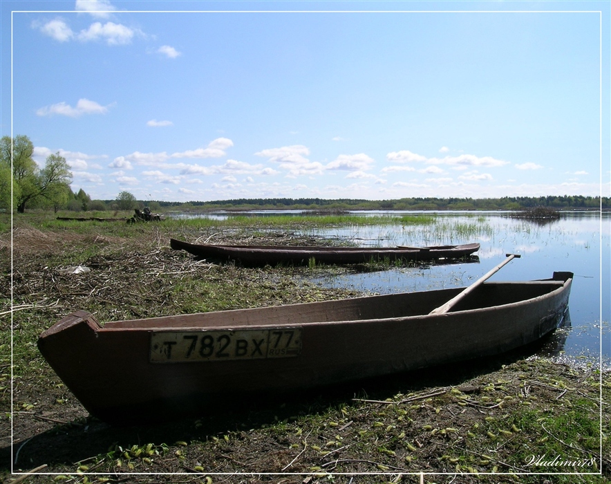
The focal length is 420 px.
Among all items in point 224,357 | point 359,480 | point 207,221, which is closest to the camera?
point 359,480

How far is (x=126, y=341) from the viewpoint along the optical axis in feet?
8.57

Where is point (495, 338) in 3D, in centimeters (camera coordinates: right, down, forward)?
(200, 102, 445)

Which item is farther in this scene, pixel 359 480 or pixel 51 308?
pixel 51 308

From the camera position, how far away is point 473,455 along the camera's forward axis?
2.63 m

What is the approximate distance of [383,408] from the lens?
324 centimetres

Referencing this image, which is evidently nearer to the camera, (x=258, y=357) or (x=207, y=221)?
(x=258, y=357)

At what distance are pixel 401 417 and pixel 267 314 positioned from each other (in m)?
1.58

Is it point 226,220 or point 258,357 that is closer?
point 258,357

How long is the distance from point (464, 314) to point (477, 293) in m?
2.10

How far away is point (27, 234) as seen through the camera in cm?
1192

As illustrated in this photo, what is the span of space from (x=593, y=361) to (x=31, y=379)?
18.7 feet

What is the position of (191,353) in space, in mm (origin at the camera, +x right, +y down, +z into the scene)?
(-759, 740, 2797)

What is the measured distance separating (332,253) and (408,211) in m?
47.6

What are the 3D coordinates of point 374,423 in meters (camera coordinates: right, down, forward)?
(0.49, 1.29, 2.99)

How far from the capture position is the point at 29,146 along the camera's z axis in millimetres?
33438

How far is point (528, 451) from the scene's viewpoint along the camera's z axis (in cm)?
268

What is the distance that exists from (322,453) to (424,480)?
2.02 ft

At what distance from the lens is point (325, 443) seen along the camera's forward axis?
2.74 meters

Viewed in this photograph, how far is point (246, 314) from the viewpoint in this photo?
4.00m

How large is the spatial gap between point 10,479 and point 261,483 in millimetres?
1392

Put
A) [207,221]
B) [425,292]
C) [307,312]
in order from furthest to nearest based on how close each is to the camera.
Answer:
[207,221]
[425,292]
[307,312]

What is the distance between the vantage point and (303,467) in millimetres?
2500
